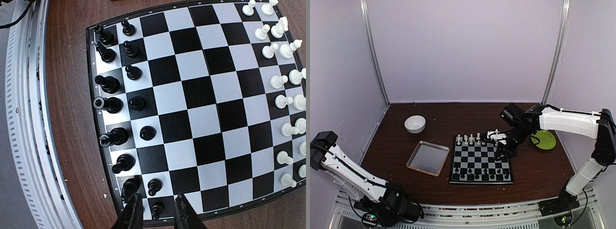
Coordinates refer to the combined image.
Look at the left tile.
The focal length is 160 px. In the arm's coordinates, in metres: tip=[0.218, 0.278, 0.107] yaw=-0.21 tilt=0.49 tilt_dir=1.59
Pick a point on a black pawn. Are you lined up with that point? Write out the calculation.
Black pawn: at (157, 209)
Spot straight below the gripper: (166, 167)
Gap right in the picture ~ -0.011 m
Gap up in the picture ~ -0.053 m
Picture right, in the arm's axes = (cos(yaw), sin(yaw)) = (cos(-0.21), sin(-0.21)) = (0.978, -0.208)
Picture up, in the arm's axes = (-sin(yaw), cos(yaw)) = (0.208, 0.978)
Move = gap right * picture right + gap up * picture up = -0.011 * (0.978, -0.208) + (-0.053) * (0.208, 0.978) = (-0.022, -0.050) m
Goal = tip + move = (0.218, 0.278) + (-0.022, -0.050) = (0.196, 0.228) m
Length of the move = sqrt((-0.022)**2 + (-0.050)**2) = 0.055 m
Lined up (within 0.02 m)? 0.055 >= 0.02, so no
